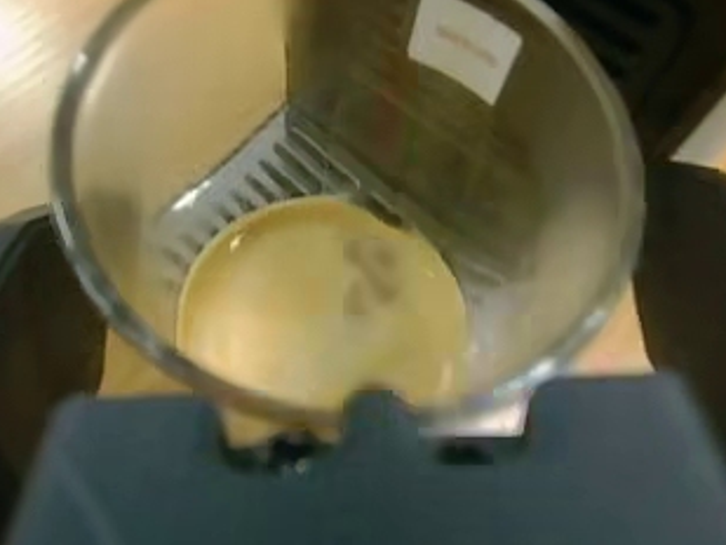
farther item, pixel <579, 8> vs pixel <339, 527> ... pixel <579, 8>
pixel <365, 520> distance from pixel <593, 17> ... 8.6 cm
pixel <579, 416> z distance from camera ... 5.5 cm
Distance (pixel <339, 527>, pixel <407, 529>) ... 0.5 cm
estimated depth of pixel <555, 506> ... 4.9 cm
